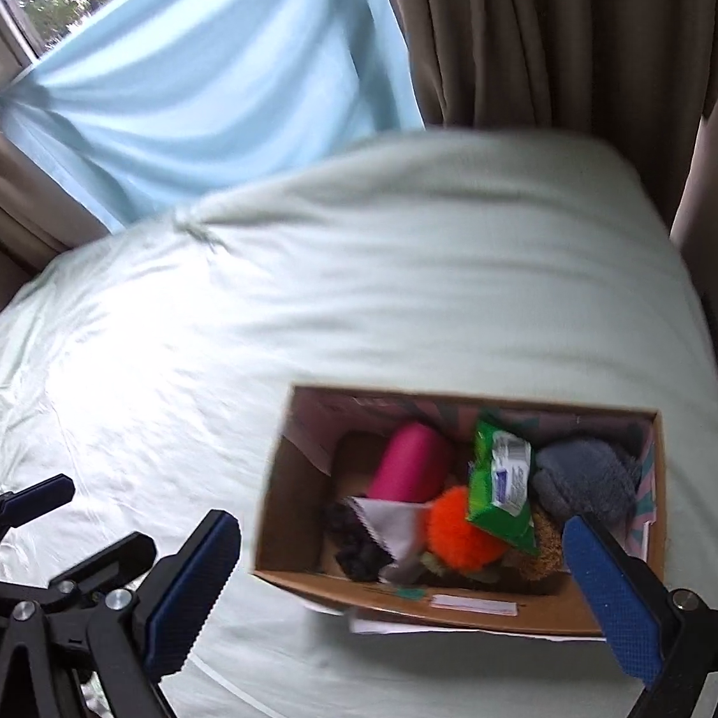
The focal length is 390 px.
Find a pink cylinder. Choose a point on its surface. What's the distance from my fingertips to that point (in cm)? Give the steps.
Where the fingertips would meet: at (400, 514), depth: about 12.9 cm
Pink cylinder: at (407, 465), depth: about 32.0 cm
Forward = object depth - fingertip depth = 32.0 - 12.9 = 19.1 cm
Right of the fingertips: about 0.7 cm
Down from the fingertips: about 1.2 cm
Total distance = sqrt(forward^2 + right^2 + down^2) = sqrt(19.1^2 + 0.7^2 + 1.2^2) = 19.2 cm
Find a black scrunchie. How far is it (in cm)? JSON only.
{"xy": [356, 538], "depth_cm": 34.8}
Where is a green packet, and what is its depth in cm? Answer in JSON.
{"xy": [503, 484], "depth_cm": 27.4}
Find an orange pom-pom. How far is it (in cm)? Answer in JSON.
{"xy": [458, 535], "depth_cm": 29.3}
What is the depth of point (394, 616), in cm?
25.5
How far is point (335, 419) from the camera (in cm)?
38.7
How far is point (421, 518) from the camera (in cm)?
30.7
